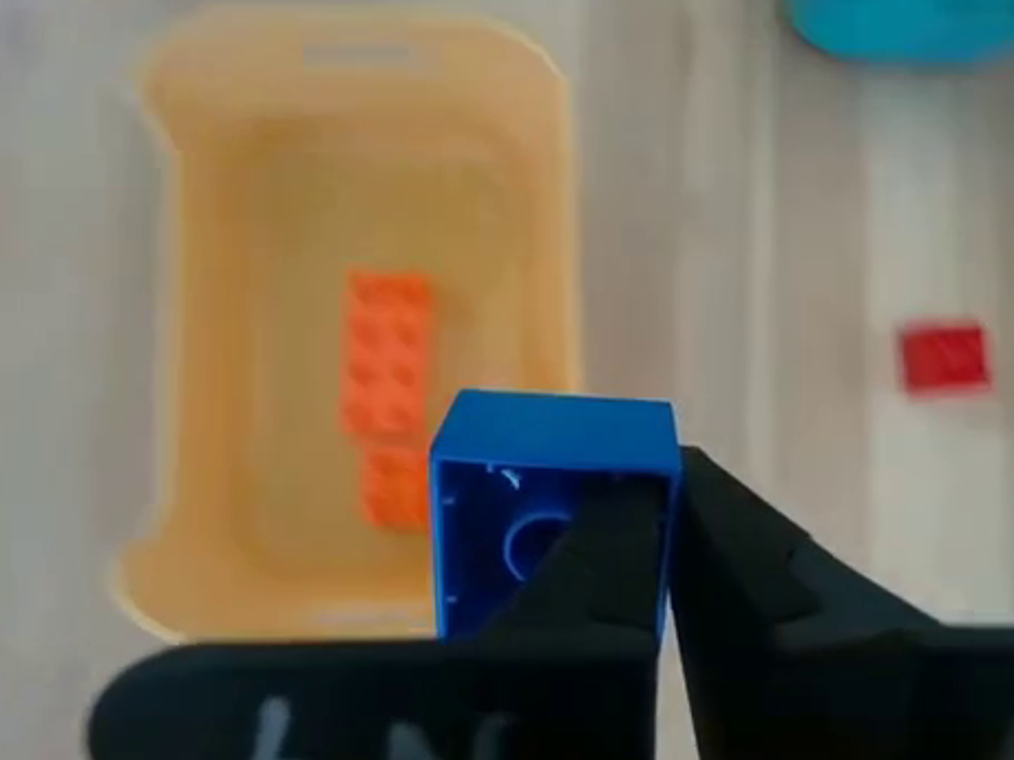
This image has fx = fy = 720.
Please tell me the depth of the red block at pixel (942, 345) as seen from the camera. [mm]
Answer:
About 327 mm
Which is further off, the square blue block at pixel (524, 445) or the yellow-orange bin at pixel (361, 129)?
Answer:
The yellow-orange bin
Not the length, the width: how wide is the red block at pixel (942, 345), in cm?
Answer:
About 3.7 cm
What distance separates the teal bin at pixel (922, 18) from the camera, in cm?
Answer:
About 30.9 cm
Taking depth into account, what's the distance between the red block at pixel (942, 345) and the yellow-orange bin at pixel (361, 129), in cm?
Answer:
About 27.7 cm
